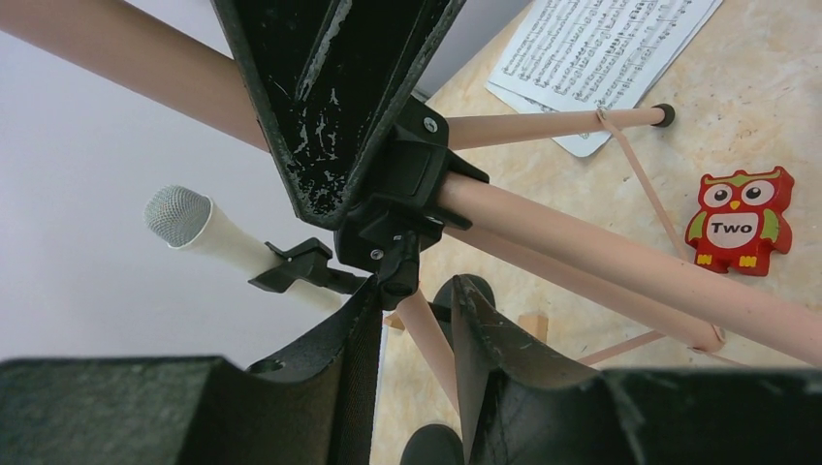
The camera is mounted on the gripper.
Query: how far do I still have to push forward to be even with the white microphone
A. 14.1in B. 5.1in C. 8.5in
Result: B. 5.1in
Query: Determine whether the pink pole at (777, 324) is positioned to the right of the gripper in the frame.
A. No B. Yes
Result: B. Yes
Query: What's the lateral misalignment of the white microphone relative to the jaws?
A. right: 7.0in B. left: 7.0in
Result: B. left: 7.0in
